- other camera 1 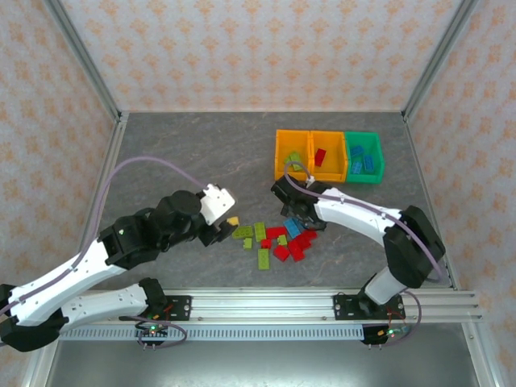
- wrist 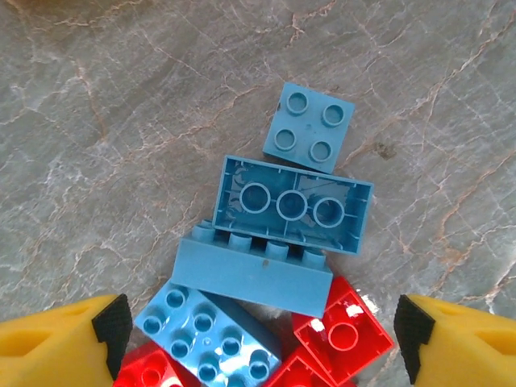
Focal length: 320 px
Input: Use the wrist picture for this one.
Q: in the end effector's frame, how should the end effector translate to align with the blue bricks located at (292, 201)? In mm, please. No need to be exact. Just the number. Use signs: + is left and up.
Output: (-13, +8)
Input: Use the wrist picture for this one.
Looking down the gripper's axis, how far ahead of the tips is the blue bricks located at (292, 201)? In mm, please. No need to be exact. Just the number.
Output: 53
